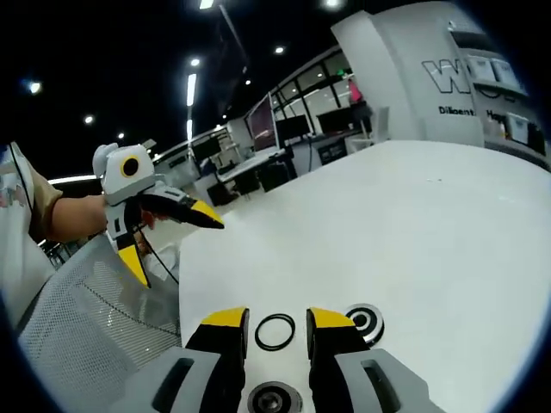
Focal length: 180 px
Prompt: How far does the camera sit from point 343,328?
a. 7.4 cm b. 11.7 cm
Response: a. 7.4 cm

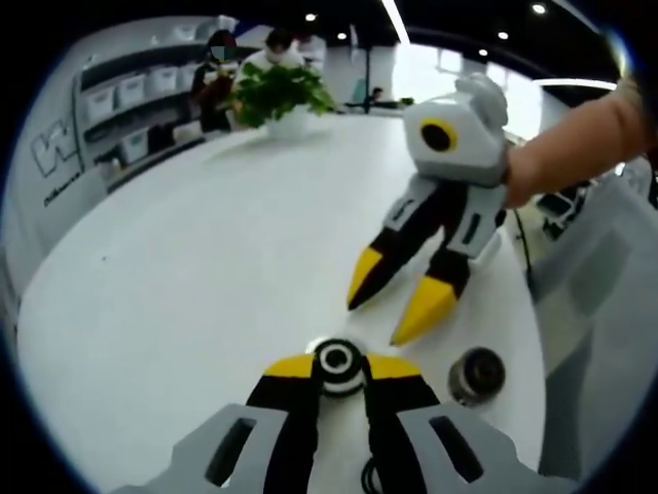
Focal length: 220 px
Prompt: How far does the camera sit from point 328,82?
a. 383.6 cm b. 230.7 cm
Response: a. 383.6 cm

